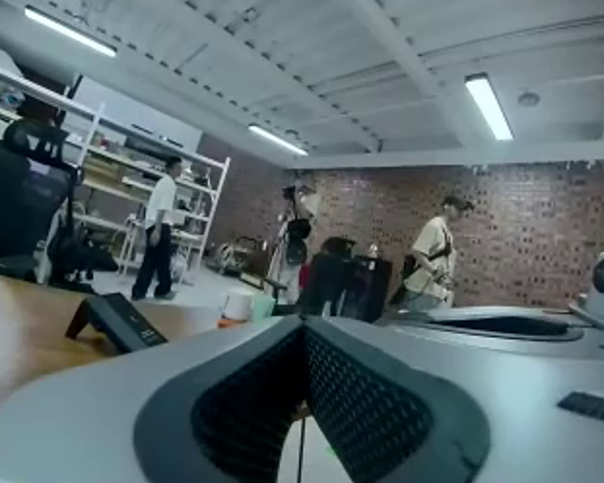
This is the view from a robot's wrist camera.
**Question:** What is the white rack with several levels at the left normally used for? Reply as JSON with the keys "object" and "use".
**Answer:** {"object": "shelving unit", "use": "storing and organising items"}

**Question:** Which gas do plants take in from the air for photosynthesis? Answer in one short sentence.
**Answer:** Plants take in carbon dioxide.

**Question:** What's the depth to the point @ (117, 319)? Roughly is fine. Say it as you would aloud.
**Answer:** fifty-six centimetres

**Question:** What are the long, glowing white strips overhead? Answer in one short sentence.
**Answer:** They are ceiling lights.

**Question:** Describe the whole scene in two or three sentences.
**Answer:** This is a wide, tilted view of an indoor workspace with brick walls, a white ceiling and long bright lights. Two people are standing in the room, one near a white storage unit on the left and one in front of the brick wall on the right. Grey gripper parts fill the bottom of the view, with a wooden surface at the left.

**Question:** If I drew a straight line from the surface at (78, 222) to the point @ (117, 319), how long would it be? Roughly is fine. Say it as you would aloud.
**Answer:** three hundred thirty centimetres

